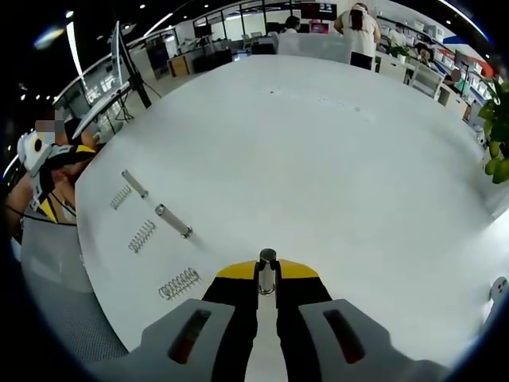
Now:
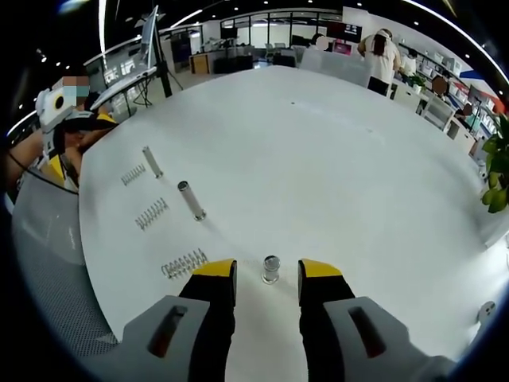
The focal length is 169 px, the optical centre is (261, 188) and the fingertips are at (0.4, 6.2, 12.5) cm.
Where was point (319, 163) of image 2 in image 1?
[305, 154]
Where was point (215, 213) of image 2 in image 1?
[201, 227]
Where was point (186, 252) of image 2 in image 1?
[178, 273]
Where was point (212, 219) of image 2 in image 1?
[199, 234]
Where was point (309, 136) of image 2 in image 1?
[293, 125]
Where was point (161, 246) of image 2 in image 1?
[154, 267]
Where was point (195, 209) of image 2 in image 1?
[180, 228]
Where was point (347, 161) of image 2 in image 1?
[336, 147]
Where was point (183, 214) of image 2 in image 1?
[170, 233]
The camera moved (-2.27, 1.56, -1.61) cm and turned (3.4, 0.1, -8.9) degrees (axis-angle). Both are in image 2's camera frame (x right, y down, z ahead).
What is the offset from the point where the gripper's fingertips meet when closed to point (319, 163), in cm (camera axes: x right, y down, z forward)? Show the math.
In image 1: (305, 154)
Lens distortion: too large to triangulate
Depth by eye: about 25.7 cm
Right of the camera: about 9.2 cm
Down from the camera: about -4.0 cm
From the fingertips = (right, down, depth) - fingertips = (9.2, -4.0, 25.7) - (0.4, 6.2, 12.5) = (8.8, -10.2, 13.2) cm
Is that point where the fingertips would close? no
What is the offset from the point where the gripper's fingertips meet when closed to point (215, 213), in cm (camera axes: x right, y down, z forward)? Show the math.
In image 1: (201, 227)
Lens distortion: too large to triangulate
Depth by eye: about 19.9 cm
Right of the camera: about -5.6 cm
Down from the camera: about 3.1 cm
From the fingertips = (right, down, depth) - fingertips = (-5.6, 3.1, 19.9) - (0.4, 6.2, 12.5) = (-6.0, -3.1, 7.4) cm
Is that point where the fingertips would close? no
